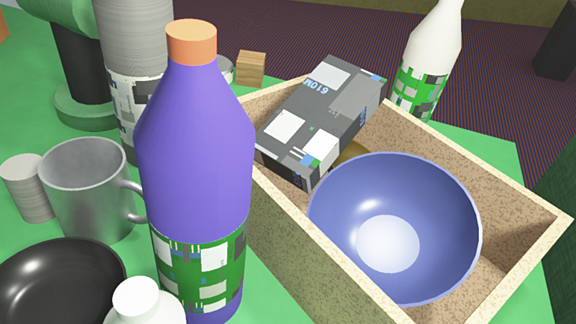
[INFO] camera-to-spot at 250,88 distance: 30.3 inches
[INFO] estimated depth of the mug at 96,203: 16.6 inches
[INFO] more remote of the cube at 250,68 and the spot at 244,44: The spot at 244,44
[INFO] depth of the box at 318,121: 18.5 inches
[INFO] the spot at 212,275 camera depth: 13.6 inches
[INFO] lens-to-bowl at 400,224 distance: 19.1 inches
